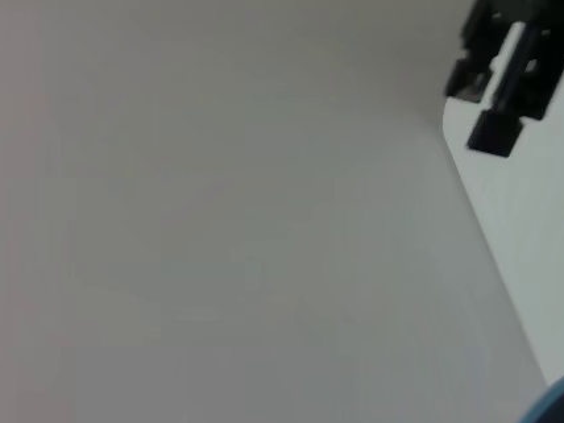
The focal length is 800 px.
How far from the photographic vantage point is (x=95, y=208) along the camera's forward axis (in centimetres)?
54.8

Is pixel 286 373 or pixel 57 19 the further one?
pixel 57 19

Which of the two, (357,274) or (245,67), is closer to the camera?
(357,274)

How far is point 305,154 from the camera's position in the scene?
2.175 ft

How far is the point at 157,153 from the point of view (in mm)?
605

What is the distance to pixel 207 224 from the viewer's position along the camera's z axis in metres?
0.575

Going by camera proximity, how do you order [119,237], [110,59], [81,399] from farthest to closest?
[110,59] > [119,237] > [81,399]

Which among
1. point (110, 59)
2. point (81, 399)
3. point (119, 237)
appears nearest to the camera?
point (81, 399)

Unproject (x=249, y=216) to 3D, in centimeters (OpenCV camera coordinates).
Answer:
(-2.4, 0.4, 59.5)

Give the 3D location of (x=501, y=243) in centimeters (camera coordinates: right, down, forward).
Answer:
(16.9, 2.5, 63.5)

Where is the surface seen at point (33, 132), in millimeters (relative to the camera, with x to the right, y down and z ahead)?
(-179, -57, 574)

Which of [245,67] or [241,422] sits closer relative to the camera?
[241,422]

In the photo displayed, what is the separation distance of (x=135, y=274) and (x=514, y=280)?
11.17 inches

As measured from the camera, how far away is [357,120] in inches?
28.46

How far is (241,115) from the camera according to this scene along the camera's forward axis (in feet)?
2.188

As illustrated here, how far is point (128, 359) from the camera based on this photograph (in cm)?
48.1

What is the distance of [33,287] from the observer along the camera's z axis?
1.605 feet

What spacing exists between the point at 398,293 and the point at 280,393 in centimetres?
13.7

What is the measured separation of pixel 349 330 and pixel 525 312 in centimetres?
13.6

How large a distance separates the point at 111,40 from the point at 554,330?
0.414 meters

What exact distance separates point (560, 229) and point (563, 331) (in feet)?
0.227

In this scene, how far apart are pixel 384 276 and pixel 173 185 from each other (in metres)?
0.170

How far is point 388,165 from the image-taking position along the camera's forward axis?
2.280ft
